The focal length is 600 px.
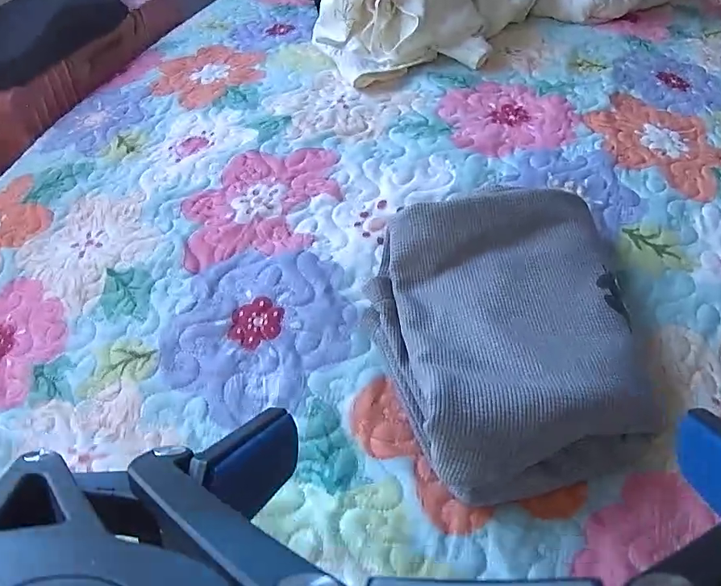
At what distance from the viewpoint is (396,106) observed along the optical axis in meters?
0.651

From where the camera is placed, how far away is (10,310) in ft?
1.662

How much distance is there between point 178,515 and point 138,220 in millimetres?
531

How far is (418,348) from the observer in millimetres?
385

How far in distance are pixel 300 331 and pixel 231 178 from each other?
0.693 ft

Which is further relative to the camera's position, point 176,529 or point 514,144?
point 514,144

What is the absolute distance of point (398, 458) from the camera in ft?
1.232

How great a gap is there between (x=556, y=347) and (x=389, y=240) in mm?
156

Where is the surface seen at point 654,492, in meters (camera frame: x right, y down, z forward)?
(0.180, 0.129, 0.332)

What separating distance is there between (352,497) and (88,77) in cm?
74.3

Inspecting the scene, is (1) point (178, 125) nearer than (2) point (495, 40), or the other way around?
(1) point (178, 125)

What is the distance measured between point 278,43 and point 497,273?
0.559 m

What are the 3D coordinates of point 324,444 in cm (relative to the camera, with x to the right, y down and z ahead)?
(-2.6, 10.0, 39.2)

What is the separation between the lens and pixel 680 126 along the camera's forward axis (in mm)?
589

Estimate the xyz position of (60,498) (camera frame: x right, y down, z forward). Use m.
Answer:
(-0.049, 0.032, 0.084)

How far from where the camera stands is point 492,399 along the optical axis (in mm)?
330

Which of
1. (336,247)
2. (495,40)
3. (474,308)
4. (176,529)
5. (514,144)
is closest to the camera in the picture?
(176,529)

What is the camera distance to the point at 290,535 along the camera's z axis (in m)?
0.337

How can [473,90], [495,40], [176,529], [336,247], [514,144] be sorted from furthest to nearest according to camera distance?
[495,40]
[473,90]
[514,144]
[336,247]
[176,529]

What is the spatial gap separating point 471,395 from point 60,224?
0.476 m

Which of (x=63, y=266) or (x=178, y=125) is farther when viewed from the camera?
(x=178, y=125)

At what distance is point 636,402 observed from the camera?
0.339 m

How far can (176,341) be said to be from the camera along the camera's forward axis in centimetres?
46.1
